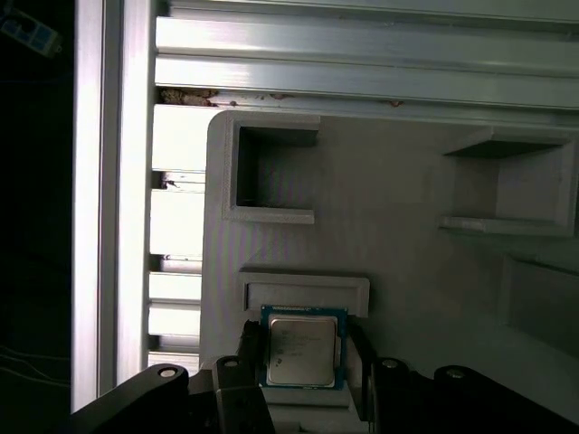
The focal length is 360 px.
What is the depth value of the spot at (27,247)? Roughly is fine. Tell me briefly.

Roughly 101 centimeters from the viewpoint.

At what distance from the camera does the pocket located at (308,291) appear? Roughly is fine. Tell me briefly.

It's 16 centimeters away.

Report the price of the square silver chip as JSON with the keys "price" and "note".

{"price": null, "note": "The price can't be told from the photo."}

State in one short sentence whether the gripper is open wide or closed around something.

The gripper's jaws are closed in around a square silver chip.

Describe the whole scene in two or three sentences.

A black gripper at the bottom of the view has its jaws on either side of a square silver chip with a blue-green border. Beneath it is a grey fixture with several raised, recessed pockets, lying on a slatted silver metal surface. The area to the left is dark, with a few thin cables faintly visible.

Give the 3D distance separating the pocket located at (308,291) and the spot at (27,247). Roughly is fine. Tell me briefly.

Roughly 113 centimeters in a straight line.

